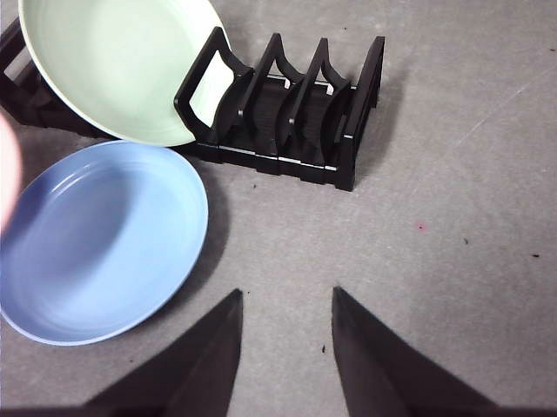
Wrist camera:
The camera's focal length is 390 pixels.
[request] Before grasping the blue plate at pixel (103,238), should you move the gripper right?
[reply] No
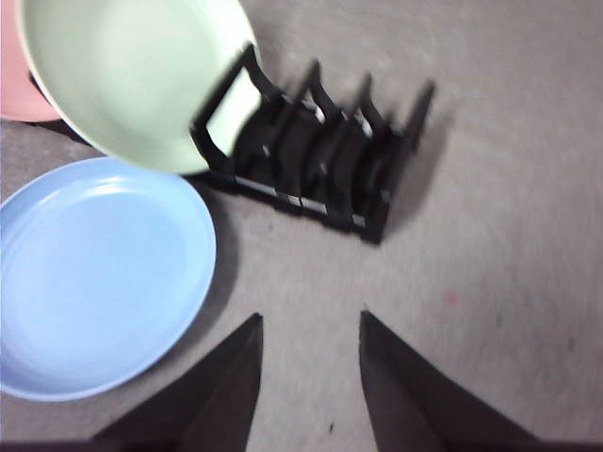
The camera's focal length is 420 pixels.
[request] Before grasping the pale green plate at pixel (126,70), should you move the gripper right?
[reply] No
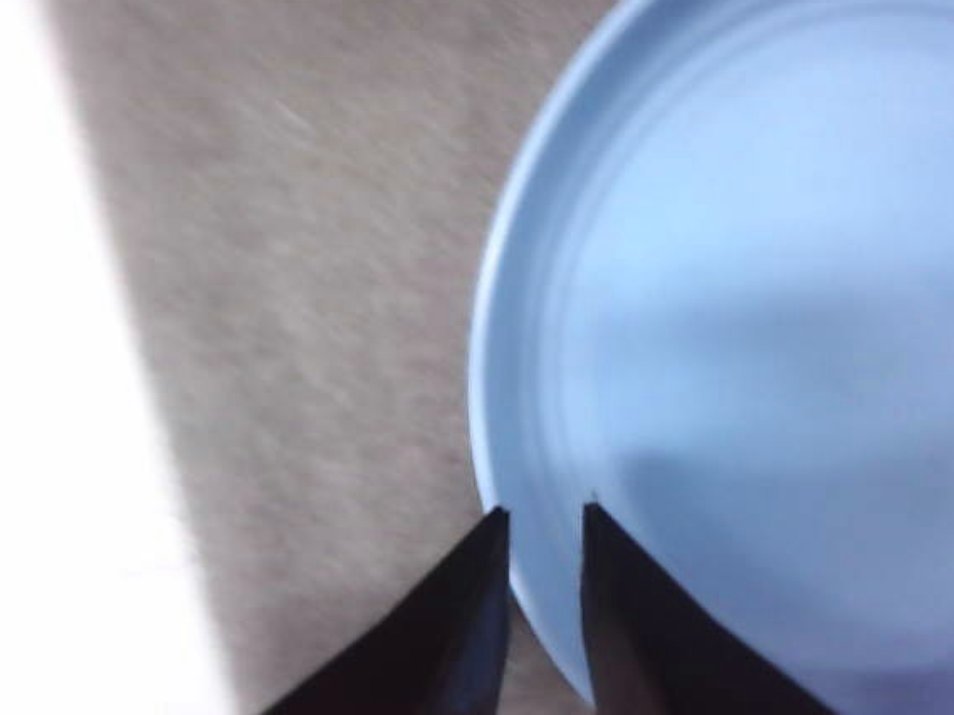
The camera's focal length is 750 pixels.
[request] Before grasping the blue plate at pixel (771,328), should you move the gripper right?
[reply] Yes
